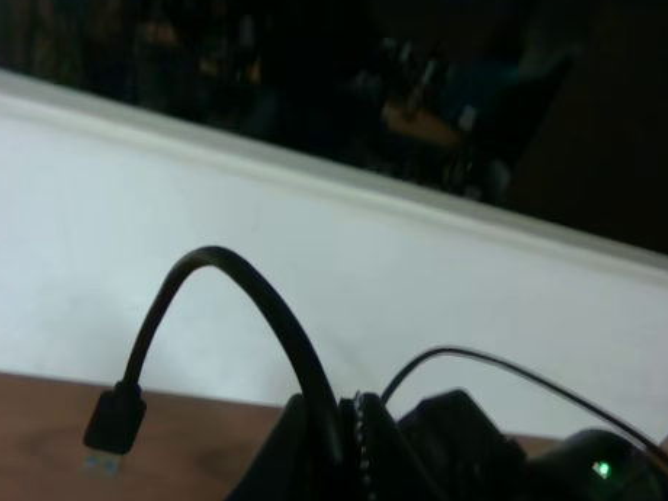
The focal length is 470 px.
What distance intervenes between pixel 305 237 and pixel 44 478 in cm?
39.8

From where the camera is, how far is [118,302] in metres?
0.580

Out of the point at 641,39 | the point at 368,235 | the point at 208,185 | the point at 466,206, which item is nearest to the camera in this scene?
the point at 208,185

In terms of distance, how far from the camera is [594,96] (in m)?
0.984

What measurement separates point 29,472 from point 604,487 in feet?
1.873

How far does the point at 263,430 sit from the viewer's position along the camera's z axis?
67.4 centimetres

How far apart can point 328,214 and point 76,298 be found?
0.321 m

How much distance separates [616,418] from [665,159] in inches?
19.78

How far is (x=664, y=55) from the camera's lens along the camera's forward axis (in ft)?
2.936

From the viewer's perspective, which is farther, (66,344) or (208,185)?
(66,344)

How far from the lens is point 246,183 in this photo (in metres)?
0.522

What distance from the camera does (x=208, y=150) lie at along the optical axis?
0.503 metres

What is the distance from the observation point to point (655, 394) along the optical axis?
84.8cm

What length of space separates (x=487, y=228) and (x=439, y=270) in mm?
82

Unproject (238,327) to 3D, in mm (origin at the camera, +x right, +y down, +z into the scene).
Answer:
(-126, 102, 626)

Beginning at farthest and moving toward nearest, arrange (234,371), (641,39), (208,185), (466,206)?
(641,39), (234,371), (466,206), (208,185)

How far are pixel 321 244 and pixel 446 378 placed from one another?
0.331 meters

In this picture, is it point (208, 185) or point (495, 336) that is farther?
point (495, 336)

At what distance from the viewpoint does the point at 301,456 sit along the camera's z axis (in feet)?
0.230

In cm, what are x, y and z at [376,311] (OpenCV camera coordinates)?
(5.9, 8.4, 64.7)

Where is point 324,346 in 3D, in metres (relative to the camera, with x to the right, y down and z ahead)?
(-0.013, 0.136, 0.668)

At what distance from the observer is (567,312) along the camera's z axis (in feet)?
2.307

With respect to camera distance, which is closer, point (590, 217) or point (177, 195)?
point (177, 195)
